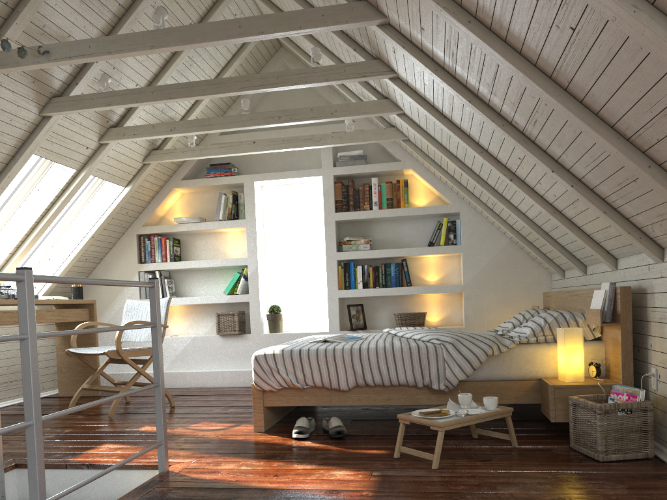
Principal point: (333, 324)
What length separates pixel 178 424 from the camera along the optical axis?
345 cm

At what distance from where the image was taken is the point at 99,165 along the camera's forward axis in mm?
4107

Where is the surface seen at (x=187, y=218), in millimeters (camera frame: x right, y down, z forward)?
(-1279, -932, 5034)

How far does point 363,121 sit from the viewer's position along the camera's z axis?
477 cm

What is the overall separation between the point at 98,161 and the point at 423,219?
2.60m

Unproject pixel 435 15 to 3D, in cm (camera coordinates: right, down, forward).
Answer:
(36, -110, 204)

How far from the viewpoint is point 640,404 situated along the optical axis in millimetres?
2318

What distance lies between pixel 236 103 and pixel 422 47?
2.92 meters

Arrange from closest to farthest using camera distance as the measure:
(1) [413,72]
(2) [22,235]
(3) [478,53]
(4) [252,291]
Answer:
1. (3) [478,53]
2. (1) [413,72]
3. (2) [22,235]
4. (4) [252,291]

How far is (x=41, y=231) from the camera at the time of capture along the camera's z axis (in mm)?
4164

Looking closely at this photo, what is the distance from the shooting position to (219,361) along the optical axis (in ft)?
16.7

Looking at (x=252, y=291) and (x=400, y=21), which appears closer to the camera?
(x=400, y=21)

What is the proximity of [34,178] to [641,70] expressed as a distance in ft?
12.8

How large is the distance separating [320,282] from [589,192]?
309cm

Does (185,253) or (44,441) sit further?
(185,253)

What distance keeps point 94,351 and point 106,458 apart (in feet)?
4.88

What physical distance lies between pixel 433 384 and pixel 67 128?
9.19ft

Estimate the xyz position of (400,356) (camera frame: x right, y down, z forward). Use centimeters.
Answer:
(34, 16, 293)

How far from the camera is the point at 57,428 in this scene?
347 cm

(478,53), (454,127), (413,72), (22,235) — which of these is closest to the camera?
(478,53)

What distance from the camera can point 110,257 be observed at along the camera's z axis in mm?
5225

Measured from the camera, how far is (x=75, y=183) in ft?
13.4

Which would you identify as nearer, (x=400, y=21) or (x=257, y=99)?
(x=400, y=21)
